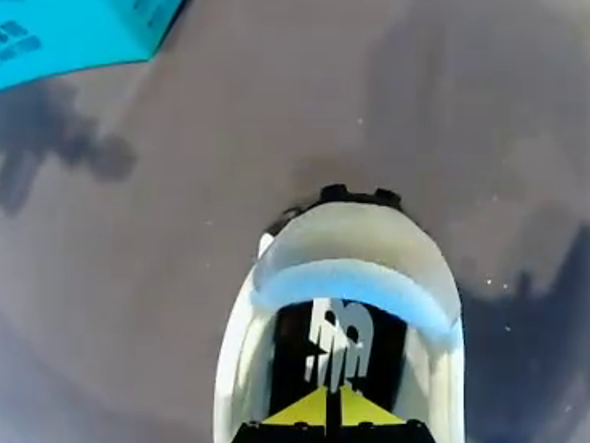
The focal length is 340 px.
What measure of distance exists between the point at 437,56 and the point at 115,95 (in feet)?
0.735

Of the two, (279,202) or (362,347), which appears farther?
(279,202)

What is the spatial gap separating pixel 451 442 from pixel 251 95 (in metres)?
0.205

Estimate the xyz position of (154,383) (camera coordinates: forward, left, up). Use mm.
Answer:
(186, 94, -100)

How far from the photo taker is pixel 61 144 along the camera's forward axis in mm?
215

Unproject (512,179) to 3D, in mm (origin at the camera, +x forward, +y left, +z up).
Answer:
(175, -131, 30)

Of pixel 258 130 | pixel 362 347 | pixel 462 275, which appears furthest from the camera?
pixel 258 130

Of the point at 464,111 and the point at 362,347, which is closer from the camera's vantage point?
the point at 362,347

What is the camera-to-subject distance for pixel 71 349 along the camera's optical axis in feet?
0.643

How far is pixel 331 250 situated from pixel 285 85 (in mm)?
152

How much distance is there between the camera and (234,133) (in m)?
0.196

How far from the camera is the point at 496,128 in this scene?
7.06 inches

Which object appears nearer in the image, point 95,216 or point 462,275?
point 462,275

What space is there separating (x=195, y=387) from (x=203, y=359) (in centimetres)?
2.1

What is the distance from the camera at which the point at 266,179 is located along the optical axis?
0.626 feet

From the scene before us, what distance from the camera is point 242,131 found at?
196mm

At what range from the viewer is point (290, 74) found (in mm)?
197

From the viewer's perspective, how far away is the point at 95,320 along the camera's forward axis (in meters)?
0.195

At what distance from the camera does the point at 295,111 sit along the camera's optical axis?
19.4 cm

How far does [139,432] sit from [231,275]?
0.444ft

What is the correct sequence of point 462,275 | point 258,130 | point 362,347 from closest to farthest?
point 362,347, point 462,275, point 258,130

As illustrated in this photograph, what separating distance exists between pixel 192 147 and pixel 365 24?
138 mm

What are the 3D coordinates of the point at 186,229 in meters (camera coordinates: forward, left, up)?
(0.193, 0.065, -0.004)
